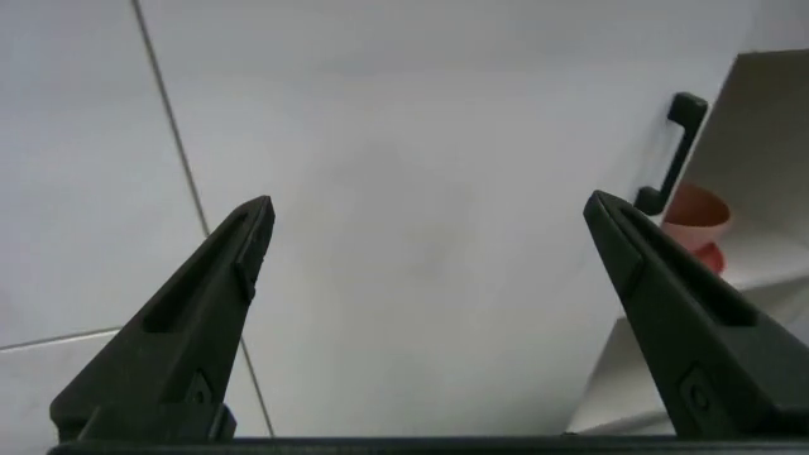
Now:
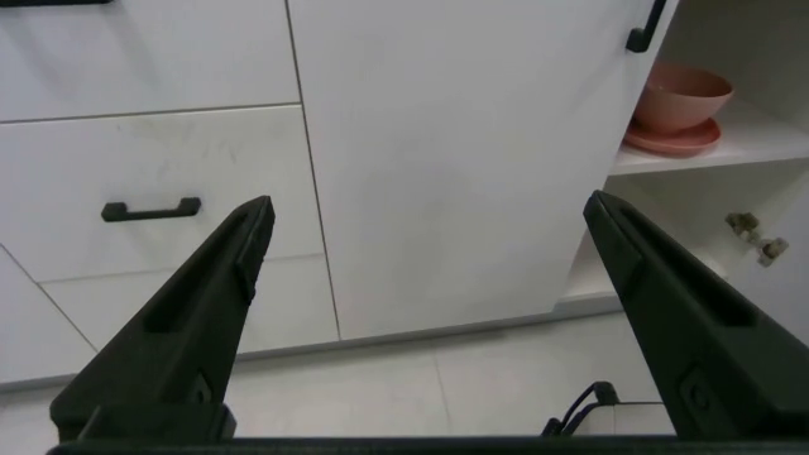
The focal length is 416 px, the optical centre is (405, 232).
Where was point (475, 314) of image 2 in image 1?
out of view
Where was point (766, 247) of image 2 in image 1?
hidden
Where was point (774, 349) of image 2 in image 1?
on the gripper
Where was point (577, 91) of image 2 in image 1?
[587, 252]
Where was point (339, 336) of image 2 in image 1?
out of view
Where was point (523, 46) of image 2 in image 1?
[524, 215]
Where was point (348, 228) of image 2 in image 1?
[307, 427]
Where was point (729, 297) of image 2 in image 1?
on the gripper
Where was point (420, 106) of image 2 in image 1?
[394, 293]
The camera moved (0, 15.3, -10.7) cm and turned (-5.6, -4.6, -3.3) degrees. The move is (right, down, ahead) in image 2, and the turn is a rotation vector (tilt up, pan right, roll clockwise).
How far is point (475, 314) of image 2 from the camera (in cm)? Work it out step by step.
Match in image 1: out of view, so can't triangulate
Estimated depth ≈ 70.8 cm
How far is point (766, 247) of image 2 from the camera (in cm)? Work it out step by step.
Match in image 1: hidden, so can't triangulate
Estimated depth ≈ 72.4 cm
